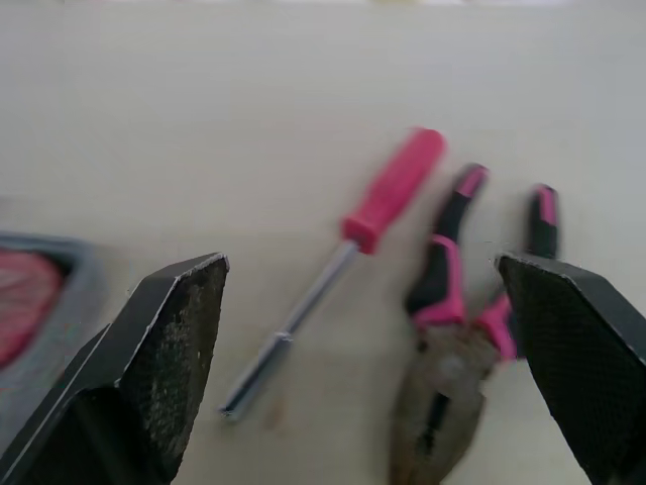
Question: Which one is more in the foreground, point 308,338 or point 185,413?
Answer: point 185,413

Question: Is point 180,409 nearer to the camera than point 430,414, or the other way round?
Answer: point 180,409

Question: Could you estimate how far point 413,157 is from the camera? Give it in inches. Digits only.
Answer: 8.3

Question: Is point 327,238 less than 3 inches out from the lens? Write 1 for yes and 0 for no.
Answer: 0

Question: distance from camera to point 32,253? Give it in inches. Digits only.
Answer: 6.3

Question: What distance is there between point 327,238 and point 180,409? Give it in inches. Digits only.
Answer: 5.1

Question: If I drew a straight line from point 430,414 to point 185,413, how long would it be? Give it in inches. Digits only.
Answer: 3.2

